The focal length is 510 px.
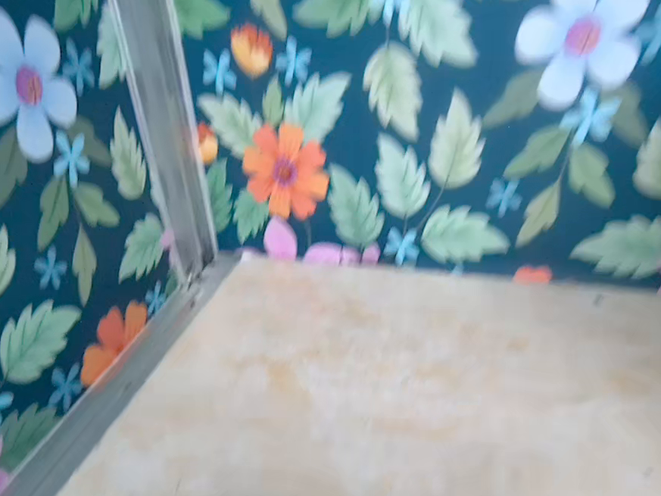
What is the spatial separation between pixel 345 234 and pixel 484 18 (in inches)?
8.58

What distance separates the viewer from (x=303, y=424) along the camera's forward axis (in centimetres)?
33.3

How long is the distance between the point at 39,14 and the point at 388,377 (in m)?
0.346

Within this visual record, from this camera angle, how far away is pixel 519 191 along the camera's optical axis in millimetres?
469

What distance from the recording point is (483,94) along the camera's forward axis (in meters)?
0.440

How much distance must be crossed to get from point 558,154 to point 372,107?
0.165 metres

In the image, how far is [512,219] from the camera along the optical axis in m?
0.479

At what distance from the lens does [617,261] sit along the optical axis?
469 mm

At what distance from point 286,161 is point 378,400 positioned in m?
0.257

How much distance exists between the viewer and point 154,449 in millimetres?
330

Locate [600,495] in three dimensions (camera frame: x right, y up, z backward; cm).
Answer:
(15.3, -13.2, -27.0)

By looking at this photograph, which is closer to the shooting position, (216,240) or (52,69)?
(52,69)

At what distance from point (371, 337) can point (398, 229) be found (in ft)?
0.441

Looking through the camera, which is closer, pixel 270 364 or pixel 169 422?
pixel 169 422

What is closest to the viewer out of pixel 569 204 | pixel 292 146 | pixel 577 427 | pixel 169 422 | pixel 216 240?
pixel 577 427

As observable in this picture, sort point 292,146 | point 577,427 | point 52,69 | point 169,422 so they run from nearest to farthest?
point 577,427
point 169,422
point 52,69
point 292,146

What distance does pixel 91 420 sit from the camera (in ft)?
1.192

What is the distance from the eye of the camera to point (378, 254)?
1.736 ft

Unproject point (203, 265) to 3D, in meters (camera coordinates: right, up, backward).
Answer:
(-0.139, -0.021, -0.557)

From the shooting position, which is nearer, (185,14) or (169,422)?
(169,422)

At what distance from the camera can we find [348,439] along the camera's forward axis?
31.7 centimetres

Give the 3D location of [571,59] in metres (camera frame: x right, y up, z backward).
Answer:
(0.188, 0.135, -0.412)

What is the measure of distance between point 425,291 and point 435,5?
0.223 m
